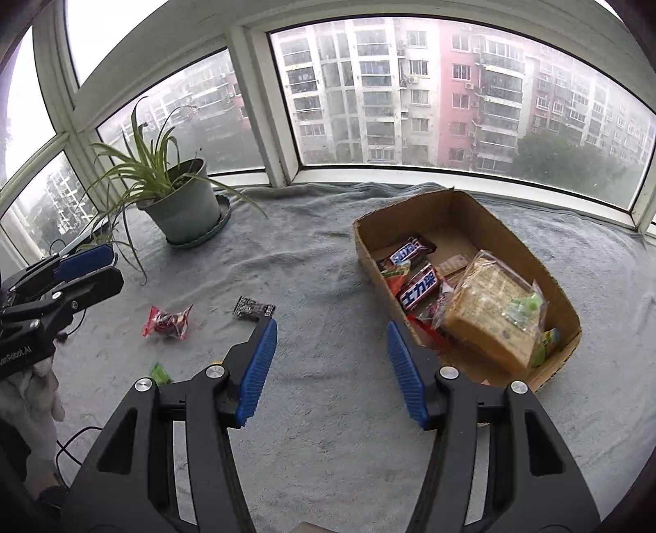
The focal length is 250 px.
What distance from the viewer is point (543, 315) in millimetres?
181

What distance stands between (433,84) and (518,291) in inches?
12.64

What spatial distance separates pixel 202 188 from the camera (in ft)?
1.246

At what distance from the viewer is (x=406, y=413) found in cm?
19.8

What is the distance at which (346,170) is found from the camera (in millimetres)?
453

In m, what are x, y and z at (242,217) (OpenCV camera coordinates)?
(-0.158, -0.077, 0.441)

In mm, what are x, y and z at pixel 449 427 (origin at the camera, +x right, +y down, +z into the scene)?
(32, 45, 51)

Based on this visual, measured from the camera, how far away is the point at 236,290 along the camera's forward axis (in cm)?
32.8

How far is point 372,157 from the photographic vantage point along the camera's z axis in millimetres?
432

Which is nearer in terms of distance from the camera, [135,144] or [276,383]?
[276,383]

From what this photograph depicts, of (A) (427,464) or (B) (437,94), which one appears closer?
(A) (427,464)

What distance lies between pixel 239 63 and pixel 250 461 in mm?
508

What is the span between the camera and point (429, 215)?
32.3cm

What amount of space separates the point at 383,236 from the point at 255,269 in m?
0.182

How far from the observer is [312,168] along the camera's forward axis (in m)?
0.473

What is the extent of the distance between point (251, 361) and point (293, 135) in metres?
0.442

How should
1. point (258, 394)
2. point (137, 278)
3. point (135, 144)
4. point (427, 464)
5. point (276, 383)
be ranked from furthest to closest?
point (137, 278) > point (135, 144) > point (276, 383) > point (427, 464) > point (258, 394)

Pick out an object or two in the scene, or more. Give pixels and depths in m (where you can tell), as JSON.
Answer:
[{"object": "potted plant", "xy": [185, 205], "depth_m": 0.356}, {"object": "window", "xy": [451, 94]}, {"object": "cardboard box", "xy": [447, 205], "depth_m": 0.322}, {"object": "grey cloth", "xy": [320, 254], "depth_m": 0.347}]
